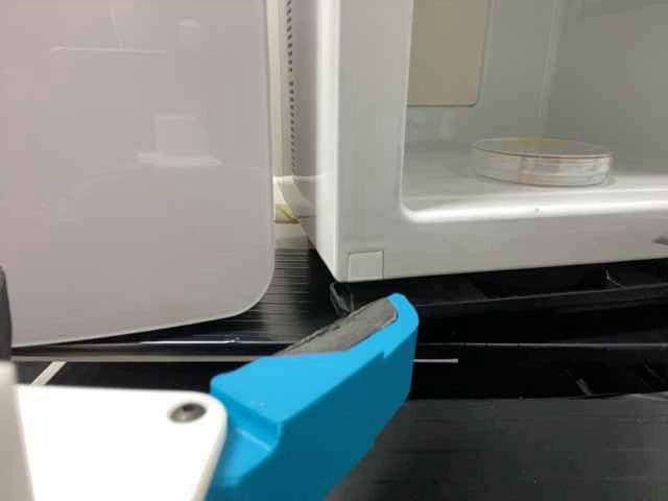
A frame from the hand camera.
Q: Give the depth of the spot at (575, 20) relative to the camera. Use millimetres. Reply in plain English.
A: Approximately 396 mm.
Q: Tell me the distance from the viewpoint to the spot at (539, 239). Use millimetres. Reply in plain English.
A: About 229 mm from the camera.
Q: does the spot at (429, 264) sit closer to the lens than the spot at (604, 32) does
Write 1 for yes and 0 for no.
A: 1
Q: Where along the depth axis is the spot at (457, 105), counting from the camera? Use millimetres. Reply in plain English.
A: It's 425 mm away.
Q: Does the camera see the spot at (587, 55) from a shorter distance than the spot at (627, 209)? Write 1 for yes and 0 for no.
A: 0
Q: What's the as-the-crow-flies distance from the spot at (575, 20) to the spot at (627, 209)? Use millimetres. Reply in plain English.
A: Approximately 246 mm.
